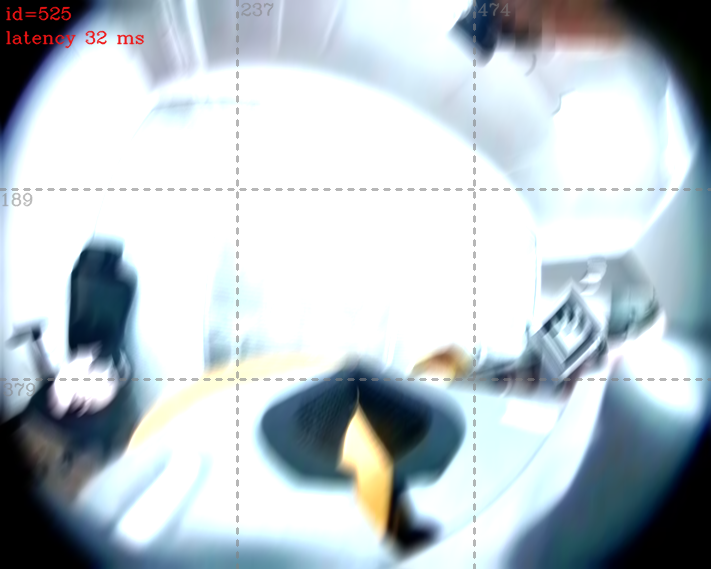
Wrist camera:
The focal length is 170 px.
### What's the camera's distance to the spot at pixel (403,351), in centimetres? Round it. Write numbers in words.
one hundred seven centimetres

